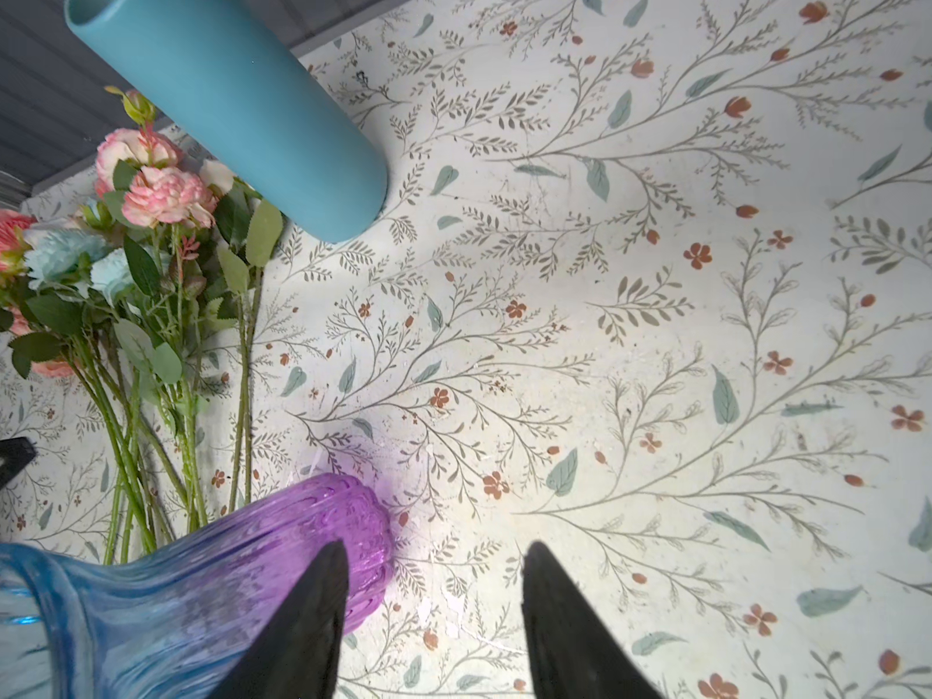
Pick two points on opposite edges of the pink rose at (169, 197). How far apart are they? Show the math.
True size ≈ 4.9 cm
Opposite edges: (169, 223), (170, 167)
Size in the image = √((170 − 169)² + (223 − 167)²) = 56 px
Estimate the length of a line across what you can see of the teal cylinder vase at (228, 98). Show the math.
True size ≈ 8.0 cm
Opposite edges: (195, 138), (279, 41)
Size in the image = √((279 − 195)² + (138 − 41)²) = 128 px
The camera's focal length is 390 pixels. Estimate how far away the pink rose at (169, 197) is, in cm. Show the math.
Depth = focal length × true size / size in the image = 390 × 4.9 / 56 = 34.1 cm
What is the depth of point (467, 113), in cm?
35.9
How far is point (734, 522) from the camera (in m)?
0.237
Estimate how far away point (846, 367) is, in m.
0.231
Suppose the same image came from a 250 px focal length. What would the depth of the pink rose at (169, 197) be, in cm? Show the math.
Depth = focal length × true size / size in the image = 250 × 4.9 / 56 = 21.9 cm
